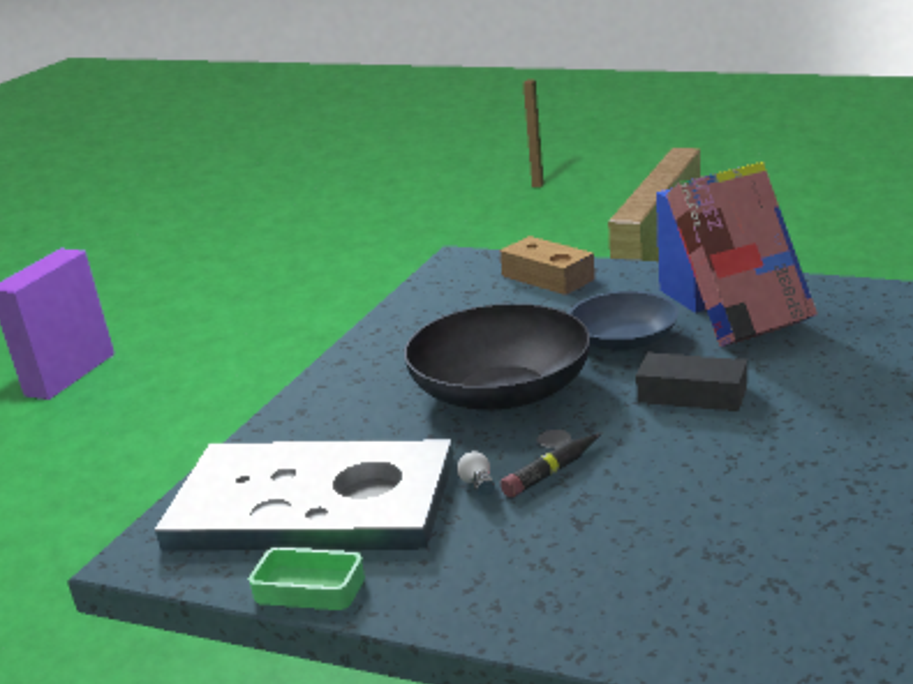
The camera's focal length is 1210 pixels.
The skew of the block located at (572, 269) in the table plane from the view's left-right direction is 46°.
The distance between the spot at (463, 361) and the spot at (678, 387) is 8 in.
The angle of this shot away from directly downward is 64°.
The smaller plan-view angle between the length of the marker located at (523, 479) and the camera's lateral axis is 40°.
